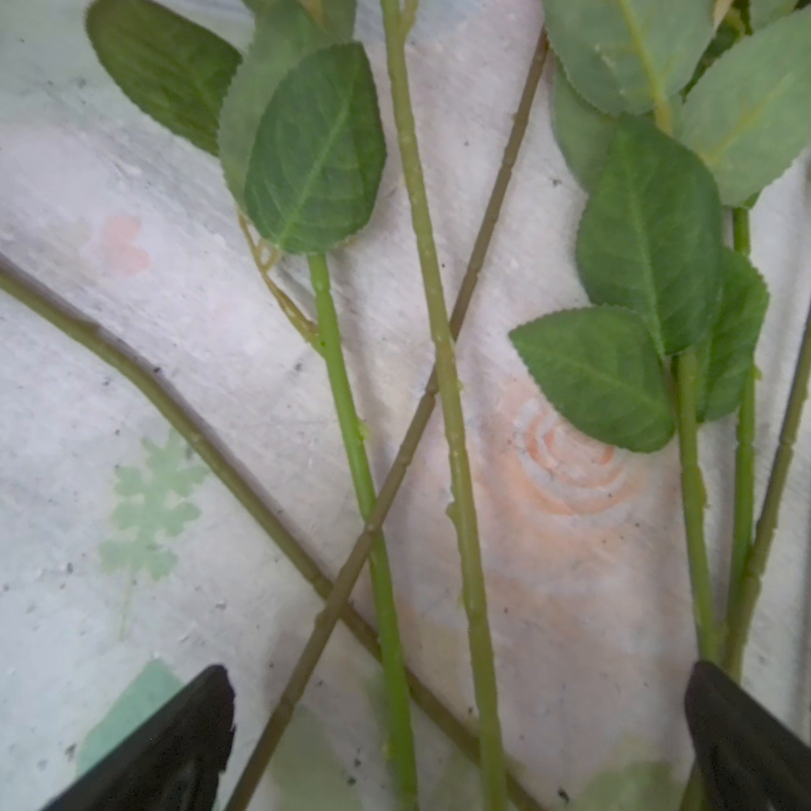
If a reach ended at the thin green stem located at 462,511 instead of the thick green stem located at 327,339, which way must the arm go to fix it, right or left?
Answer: left
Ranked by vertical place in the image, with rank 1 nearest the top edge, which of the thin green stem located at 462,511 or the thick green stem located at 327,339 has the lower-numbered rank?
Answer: the thick green stem
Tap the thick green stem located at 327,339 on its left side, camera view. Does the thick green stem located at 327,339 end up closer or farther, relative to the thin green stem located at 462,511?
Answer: closer
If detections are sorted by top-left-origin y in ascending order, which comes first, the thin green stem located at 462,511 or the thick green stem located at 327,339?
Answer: the thick green stem
